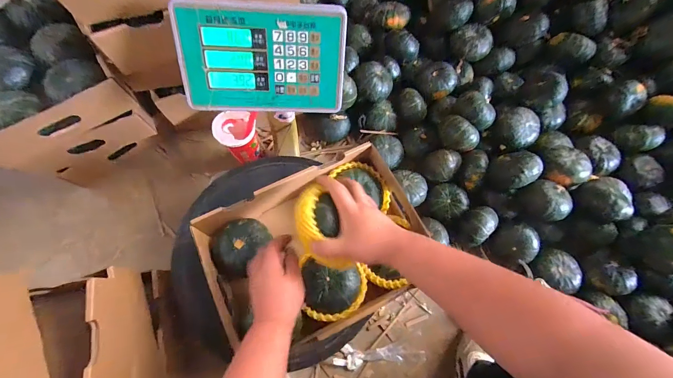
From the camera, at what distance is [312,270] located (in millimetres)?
491

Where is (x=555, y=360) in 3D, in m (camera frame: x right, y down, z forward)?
(0.176, 0.138, 0.243)

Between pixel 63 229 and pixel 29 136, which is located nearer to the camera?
pixel 29 136

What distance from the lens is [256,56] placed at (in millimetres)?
448

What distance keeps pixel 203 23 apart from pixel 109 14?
0.526ft

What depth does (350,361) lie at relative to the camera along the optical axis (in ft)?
2.032

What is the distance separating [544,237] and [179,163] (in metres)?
0.890

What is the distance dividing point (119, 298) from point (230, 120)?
38.2 cm

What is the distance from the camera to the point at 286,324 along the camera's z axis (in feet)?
1.197

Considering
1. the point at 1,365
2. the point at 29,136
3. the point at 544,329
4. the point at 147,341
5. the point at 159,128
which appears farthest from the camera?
the point at 159,128

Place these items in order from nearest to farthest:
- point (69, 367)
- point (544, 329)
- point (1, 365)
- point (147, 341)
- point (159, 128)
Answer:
point (544, 329)
point (1, 365)
point (69, 367)
point (147, 341)
point (159, 128)

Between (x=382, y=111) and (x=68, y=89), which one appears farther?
(x=382, y=111)

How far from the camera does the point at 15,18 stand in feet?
1.926

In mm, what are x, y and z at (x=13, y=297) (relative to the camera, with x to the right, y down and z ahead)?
(-403, 135, 376)

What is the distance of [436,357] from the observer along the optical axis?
0.623 metres

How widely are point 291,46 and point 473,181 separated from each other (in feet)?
1.571

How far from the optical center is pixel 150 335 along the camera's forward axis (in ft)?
1.737

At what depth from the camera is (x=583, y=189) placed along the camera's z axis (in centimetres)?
67.3

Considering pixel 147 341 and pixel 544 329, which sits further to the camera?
pixel 147 341

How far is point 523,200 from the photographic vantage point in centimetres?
64.3

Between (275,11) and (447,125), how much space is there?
1.454 feet

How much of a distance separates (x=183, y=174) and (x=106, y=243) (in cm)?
24.0

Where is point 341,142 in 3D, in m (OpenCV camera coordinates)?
(0.014, -0.121, 0.776)
